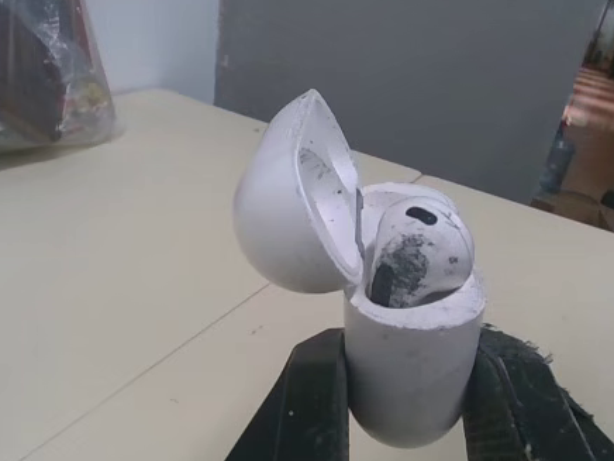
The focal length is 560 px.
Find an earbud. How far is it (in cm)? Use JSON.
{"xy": [423, 261], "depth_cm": 7.1}
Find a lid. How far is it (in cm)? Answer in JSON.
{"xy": [297, 202], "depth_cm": 6.7}
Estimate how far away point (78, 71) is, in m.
0.50
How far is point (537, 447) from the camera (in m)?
0.06
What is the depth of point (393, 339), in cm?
7.2
